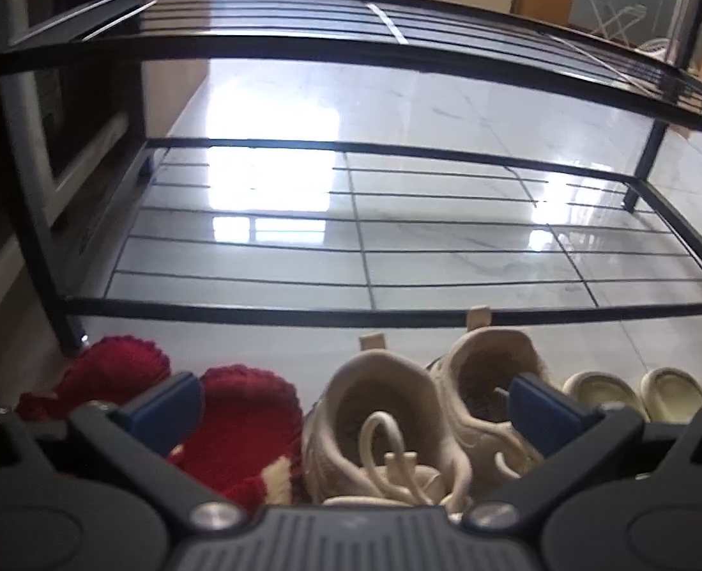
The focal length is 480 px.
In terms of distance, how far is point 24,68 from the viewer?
20.5 cm

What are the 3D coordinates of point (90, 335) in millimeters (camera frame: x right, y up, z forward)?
(-231, -46, 376)

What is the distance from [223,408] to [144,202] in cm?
31.7

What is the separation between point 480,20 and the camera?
1.579ft

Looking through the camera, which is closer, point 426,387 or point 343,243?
point 426,387

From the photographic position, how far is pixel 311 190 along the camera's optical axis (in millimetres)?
591

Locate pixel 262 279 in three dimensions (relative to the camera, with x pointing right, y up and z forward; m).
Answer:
(-0.087, 0.006, 0.460)

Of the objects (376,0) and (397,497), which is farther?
(376,0)

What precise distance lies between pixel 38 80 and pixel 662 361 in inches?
29.49

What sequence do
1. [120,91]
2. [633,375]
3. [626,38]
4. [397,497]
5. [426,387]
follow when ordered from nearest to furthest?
[397,497] < [426,387] < [633,375] < [120,91] < [626,38]

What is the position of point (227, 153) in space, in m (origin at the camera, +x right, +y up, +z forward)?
(-0.177, 0.187, 0.644)

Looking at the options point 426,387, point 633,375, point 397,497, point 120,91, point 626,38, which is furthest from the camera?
point 626,38

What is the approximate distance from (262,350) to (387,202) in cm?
28.2

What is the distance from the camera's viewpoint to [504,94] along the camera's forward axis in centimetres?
107.3

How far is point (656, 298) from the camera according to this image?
0.523m

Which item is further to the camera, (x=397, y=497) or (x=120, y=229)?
(x=120, y=229)

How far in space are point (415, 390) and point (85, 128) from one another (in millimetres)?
503

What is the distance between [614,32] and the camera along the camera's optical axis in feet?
6.929

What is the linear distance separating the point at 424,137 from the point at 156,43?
0.631 meters

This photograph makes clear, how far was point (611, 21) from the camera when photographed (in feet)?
6.843

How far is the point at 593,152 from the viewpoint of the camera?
87.6 centimetres

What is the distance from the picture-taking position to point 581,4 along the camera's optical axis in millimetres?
2128

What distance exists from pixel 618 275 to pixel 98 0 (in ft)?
2.160
